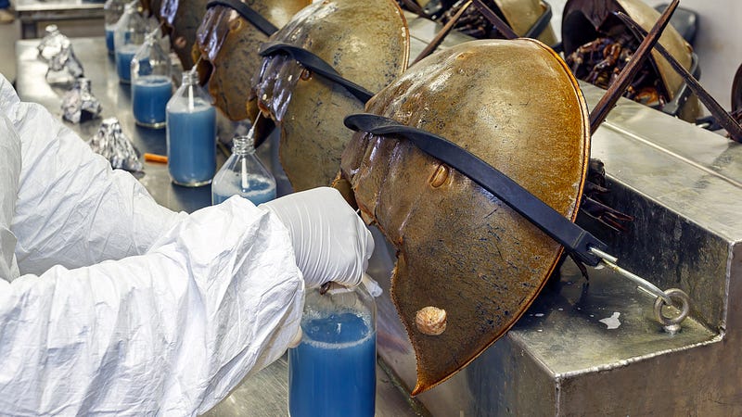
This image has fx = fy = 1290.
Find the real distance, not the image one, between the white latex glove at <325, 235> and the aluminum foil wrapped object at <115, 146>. About 66.5 centimeters apart.
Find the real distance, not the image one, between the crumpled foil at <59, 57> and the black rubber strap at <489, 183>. About 125.3 centimeters apart.
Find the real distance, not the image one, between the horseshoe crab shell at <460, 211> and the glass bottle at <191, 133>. About 67.6 centimeters apart.
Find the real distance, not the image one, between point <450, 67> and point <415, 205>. About 12.5 centimeters apart.
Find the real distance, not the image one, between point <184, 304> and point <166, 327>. About 2.3 centimeters apart.
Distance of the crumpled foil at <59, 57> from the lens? Estimated at 208.7 centimeters.
